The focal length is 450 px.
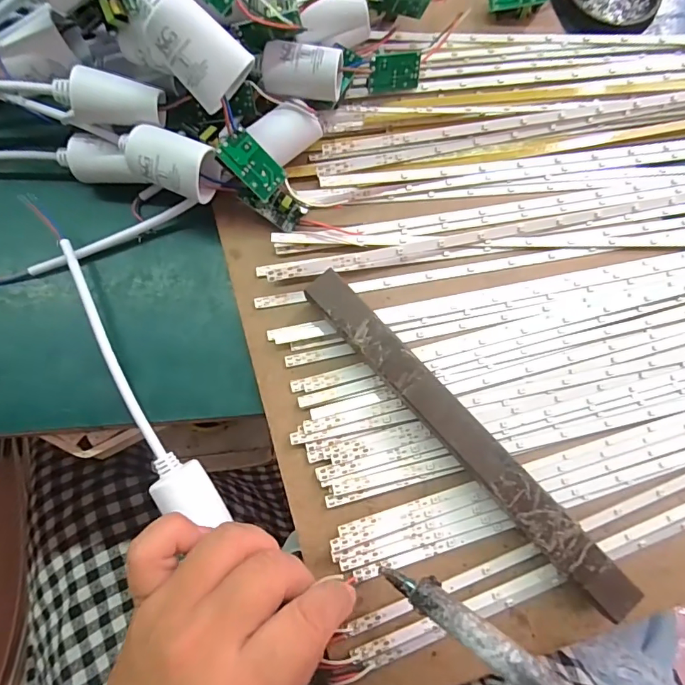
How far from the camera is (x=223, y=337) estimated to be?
259mm

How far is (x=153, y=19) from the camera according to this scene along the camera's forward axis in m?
0.203

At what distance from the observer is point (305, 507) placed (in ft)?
0.772

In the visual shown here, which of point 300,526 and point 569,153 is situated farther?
point 569,153

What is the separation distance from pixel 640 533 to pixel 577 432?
5.8cm

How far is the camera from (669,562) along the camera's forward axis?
235 millimetres

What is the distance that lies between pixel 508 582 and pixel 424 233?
0.641 feet

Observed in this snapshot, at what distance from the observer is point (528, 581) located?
0.230 meters

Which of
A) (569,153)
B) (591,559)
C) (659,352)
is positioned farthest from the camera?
(569,153)

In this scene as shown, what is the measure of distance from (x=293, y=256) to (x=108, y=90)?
0.125 meters

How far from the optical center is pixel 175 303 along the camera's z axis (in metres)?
0.263

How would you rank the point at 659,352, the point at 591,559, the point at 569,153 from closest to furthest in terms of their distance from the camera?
the point at 591,559 < the point at 659,352 < the point at 569,153

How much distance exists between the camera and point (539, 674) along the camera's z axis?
0.166 m

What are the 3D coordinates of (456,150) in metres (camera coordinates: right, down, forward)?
(0.071, -0.120, 0.284)

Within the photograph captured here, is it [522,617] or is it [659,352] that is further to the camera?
[659,352]

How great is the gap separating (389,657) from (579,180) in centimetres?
29.1

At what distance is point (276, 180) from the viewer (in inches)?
9.83

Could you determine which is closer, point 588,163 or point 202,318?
point 202,318

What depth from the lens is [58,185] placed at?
27.4cm

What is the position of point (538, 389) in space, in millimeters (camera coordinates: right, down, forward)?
(108, 26, 250)

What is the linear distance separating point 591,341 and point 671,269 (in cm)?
7.2

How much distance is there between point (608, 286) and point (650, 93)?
13.5 cm

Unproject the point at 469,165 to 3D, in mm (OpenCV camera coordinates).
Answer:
(78, -109, 280)
